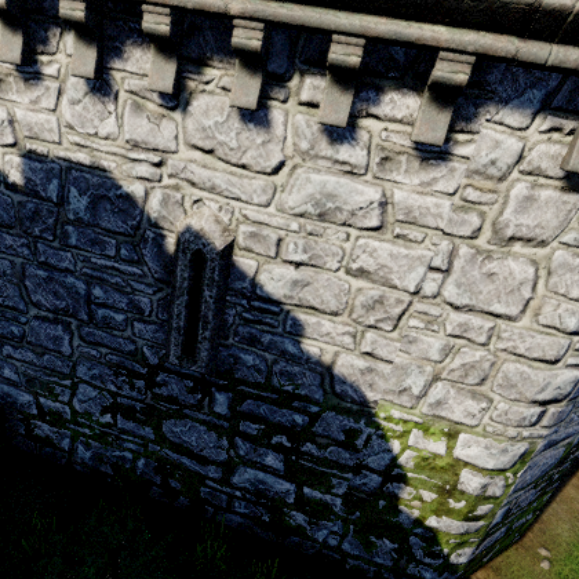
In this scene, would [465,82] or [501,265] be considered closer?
[465,82]

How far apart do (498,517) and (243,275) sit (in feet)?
18.3

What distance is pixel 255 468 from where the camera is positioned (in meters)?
7.41

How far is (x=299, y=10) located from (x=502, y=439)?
579 centimetres

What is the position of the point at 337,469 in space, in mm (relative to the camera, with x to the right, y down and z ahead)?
(713, 2820, 7066)

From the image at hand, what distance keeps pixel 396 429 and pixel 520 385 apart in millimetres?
1717

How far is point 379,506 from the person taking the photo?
284 inches

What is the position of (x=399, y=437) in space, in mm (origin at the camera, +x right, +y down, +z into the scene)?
(1547, 2136, 6579)

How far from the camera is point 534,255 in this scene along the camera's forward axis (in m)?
5.18

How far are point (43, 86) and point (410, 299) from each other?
537 cm

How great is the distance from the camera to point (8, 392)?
7852mm

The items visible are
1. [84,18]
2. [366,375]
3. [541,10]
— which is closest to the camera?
[541,10]

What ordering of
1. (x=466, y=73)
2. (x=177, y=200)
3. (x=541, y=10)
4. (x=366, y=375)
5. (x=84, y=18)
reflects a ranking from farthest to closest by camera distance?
(x=366, y=375) > (x=177, y=200) > (x=84, y=18) > (x=466, y=73) > (x=541, y=10)

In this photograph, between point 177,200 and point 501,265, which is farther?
point 177,200

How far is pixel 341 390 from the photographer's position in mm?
6423

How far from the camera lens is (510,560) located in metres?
8.93

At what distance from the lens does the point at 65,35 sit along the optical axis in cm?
500

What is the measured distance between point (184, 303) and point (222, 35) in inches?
134

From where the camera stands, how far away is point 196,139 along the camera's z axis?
5.27 metres

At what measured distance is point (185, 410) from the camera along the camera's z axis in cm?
717

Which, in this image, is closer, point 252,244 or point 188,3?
point 188,3

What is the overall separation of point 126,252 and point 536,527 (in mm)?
9905

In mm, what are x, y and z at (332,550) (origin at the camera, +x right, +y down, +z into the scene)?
(721, 4558, 7879)
